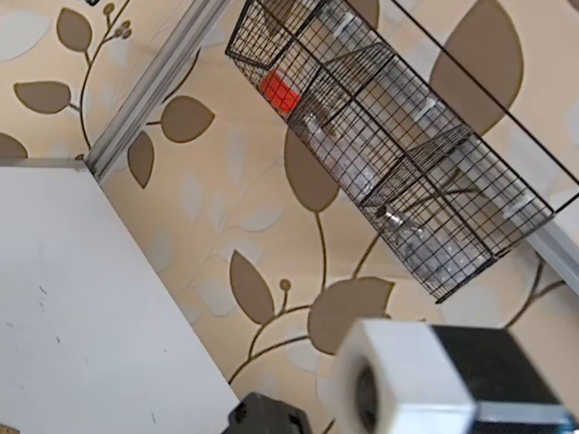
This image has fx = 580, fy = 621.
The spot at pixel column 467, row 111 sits 28.8 in from the camera.
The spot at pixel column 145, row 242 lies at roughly 37.0 in from the camera.
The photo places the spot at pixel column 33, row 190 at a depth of 29.5 in.
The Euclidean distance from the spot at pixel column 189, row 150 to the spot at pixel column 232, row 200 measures 4.2 in.
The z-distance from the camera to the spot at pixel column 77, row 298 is 26.7 in.
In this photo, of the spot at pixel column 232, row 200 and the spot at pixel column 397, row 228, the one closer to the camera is the spot at pixel column 397, row 228.
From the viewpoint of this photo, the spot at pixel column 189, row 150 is 35.4 in away.
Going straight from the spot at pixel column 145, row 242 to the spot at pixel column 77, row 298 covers 10.5 in.
